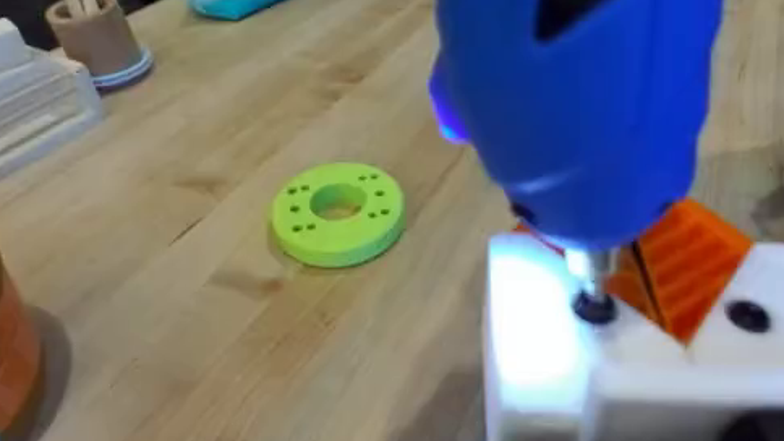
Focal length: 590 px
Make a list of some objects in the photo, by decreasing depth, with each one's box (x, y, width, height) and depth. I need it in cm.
- blue white coaster: [92, 49, 62, 40]; 53.0 cm
- green round disc: [271, 164, 134, 104]; 41.1 cm

